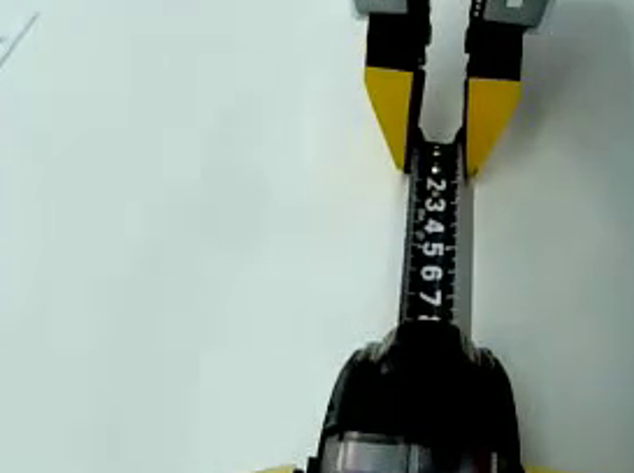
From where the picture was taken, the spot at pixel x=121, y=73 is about 12.0 inches away.
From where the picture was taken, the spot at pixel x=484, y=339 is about 6.9 inches away.
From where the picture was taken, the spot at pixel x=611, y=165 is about 7.8 inches away.
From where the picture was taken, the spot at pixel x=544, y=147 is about 8.3 inches away.
